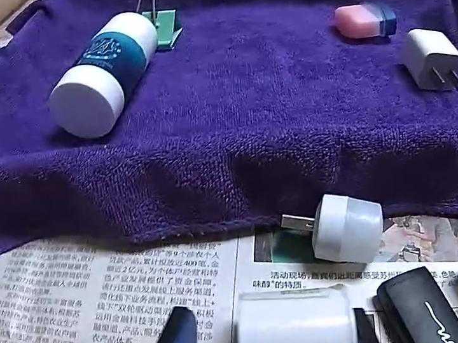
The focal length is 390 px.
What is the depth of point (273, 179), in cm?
13.1
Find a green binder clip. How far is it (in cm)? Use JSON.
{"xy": [166, 22], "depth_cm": 21.8}
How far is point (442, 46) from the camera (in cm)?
18.6
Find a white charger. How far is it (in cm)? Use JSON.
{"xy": [434, 63], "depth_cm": 18.6}
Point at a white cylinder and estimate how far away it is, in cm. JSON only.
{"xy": [293, 338], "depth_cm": 9.8}
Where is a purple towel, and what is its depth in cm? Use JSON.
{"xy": [265, 111], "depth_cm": 18.4}
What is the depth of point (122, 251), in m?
0.141
